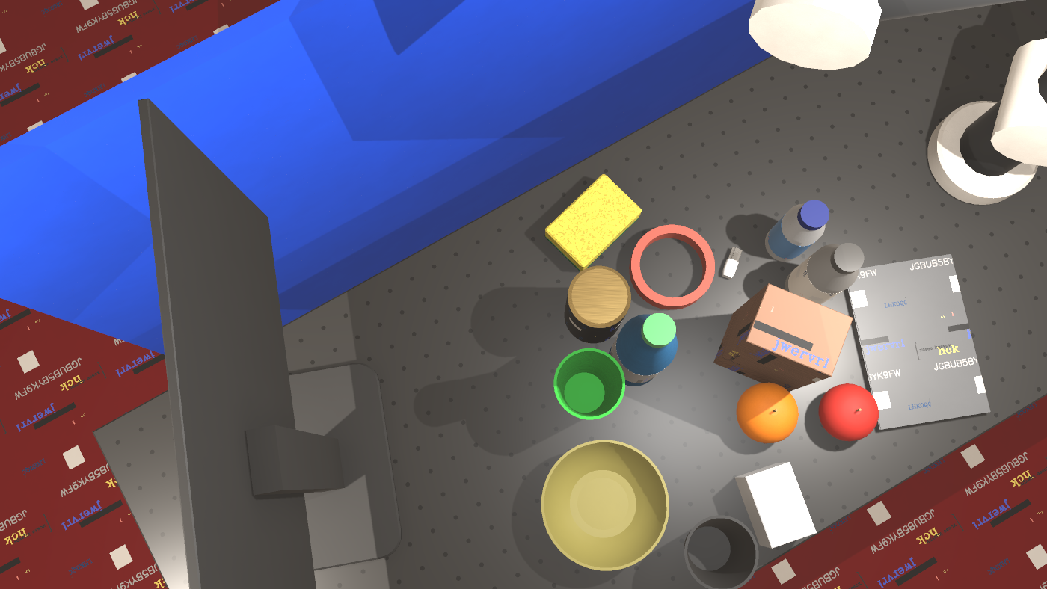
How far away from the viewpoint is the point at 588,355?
102.3 centimetres

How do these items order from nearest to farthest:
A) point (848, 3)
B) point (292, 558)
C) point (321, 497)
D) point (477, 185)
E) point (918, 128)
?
point (848, 3) → point (292, 558) → point (321, 497) → point (918, 128) → point (477, 185)

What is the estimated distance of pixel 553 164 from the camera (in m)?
1.758

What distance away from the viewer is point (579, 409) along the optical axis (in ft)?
3.594

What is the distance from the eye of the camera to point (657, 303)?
43.35 inches

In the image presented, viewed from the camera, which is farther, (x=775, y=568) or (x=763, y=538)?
(x=775, y=568)

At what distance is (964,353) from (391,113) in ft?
2.394

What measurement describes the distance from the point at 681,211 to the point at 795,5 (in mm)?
478

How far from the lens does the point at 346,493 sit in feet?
3.525

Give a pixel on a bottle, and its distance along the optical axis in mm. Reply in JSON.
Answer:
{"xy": [826, 272], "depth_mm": 999}

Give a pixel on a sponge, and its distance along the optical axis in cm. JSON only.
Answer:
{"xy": [592, 223], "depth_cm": 110.8}

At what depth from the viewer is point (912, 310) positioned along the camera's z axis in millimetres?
1105

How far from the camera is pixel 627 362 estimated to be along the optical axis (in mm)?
969

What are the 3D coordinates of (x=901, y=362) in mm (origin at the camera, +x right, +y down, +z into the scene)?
(428, 77, 1094)

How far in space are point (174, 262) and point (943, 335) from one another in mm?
833

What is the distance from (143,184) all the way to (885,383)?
0.842m

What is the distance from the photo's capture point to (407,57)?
3.541 feet

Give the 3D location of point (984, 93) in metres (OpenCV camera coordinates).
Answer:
(0.557, -0.242, 1.167)

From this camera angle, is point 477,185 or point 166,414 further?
point 477,185
